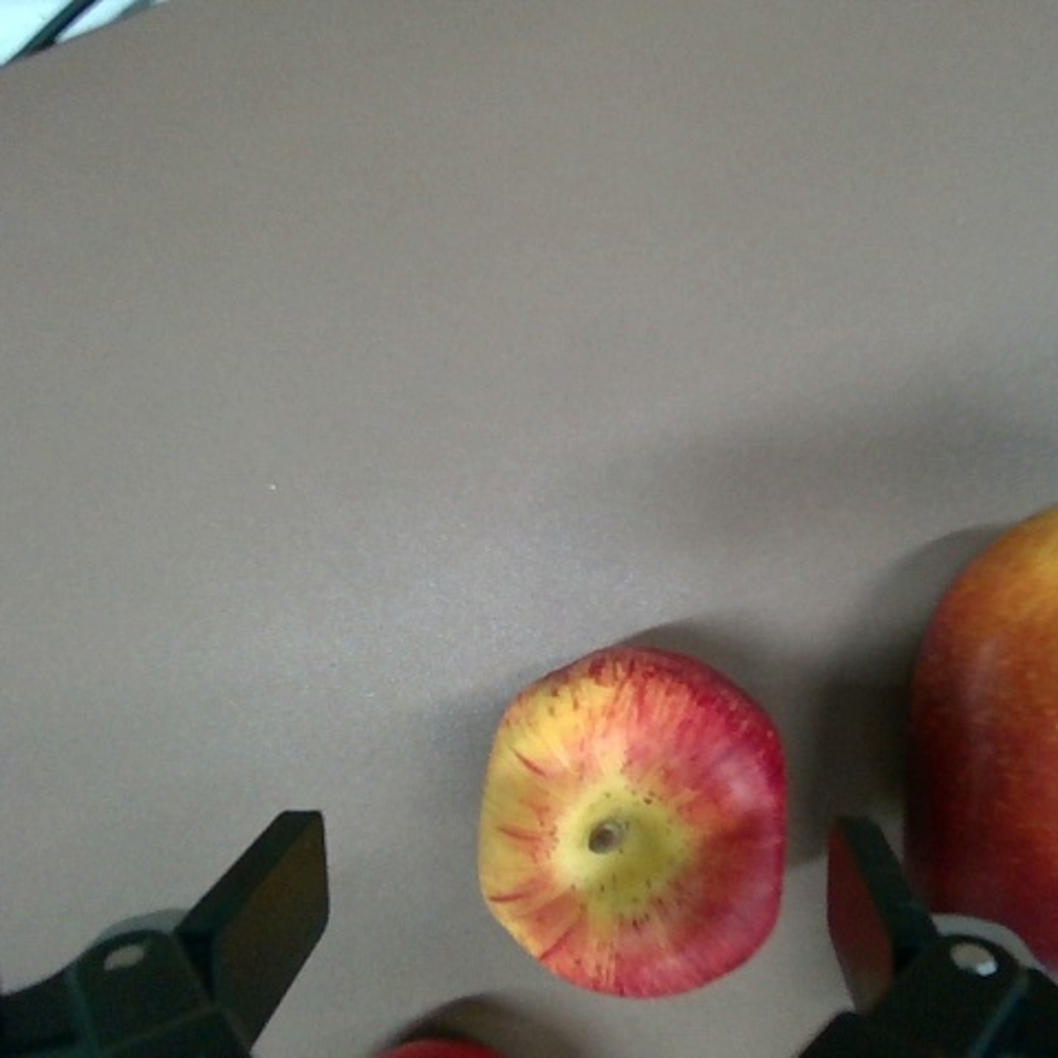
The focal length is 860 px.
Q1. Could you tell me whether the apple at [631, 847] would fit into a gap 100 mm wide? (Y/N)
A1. Y

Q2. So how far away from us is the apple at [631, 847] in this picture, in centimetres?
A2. 16.7

